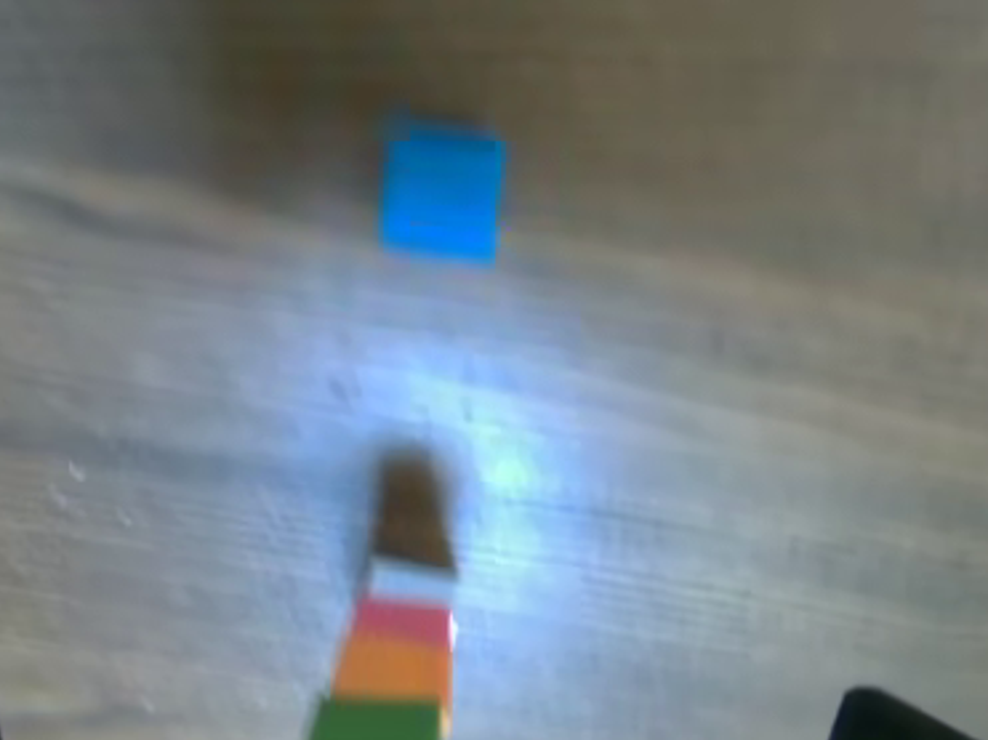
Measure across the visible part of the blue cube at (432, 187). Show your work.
Actual span: about 2.7 cm
Endpoints: (386, 183), (503, 195)
Span in pixels = sqrt((503 - 386)^2 + (195 - 183)^2) = 118 px
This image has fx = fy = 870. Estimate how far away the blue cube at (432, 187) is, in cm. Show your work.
Distance from the camera = focal length * actual span / span in pixels = 870 * 2.7 / 118 = 19.9 cm
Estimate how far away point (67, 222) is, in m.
0.231
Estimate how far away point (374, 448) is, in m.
0.245
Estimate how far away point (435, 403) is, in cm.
24.0
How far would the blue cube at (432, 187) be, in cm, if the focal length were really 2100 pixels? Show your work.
Distance from the camera = focal length * actual span / span in pixels = 2100 * 2.7 / 118 = 48.1 cm
